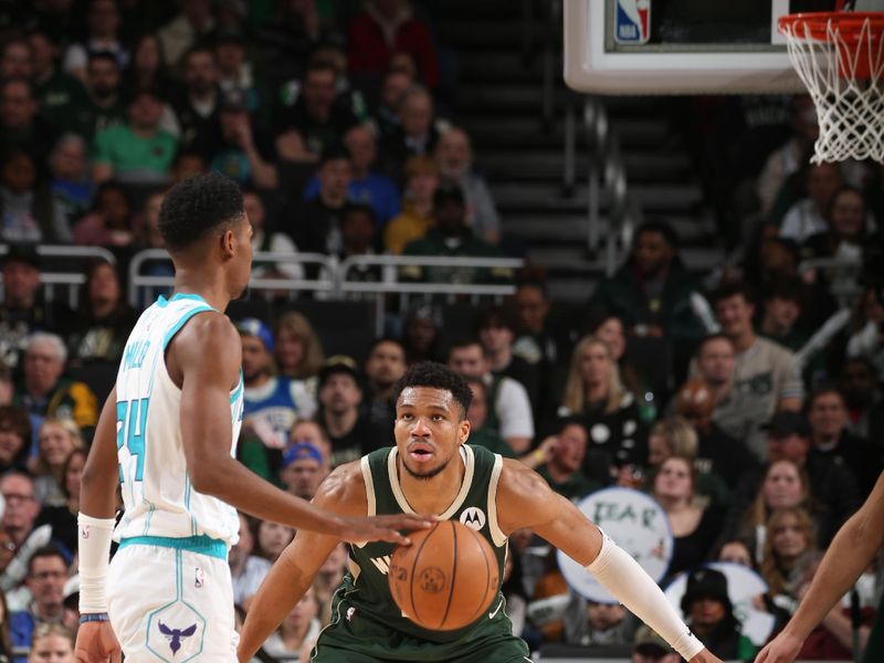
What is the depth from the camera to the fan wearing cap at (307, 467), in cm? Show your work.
Edges: (305, 441), (305, 500)
True size across the line of sight ≈ 31.5 cm
Size in the image = 500 - 441 = 59 px
Focal length ≈ 3230 px
Depth = focal length · true size / size in the image = 3230 · 31.5 / 59 = 1724.5 cm
